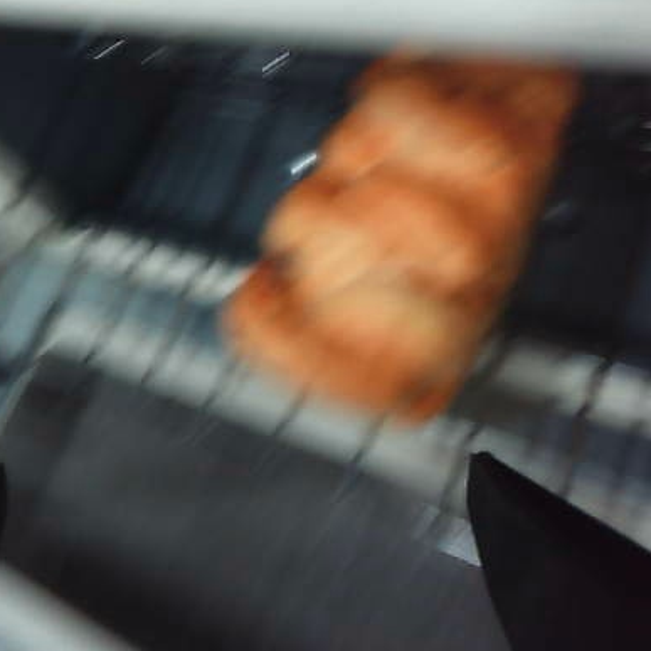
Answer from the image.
Find the true width of the bread seen at column 407, row 234. Something like 5 cm.
How far is the bread seen at column 407, row 234 from where the picture was taken? The bread seen at column 407, row 234 sits about 16 cm away.
How long is the bread seen at column 407, row 234 in actual size? Somewhere around 9 cm.
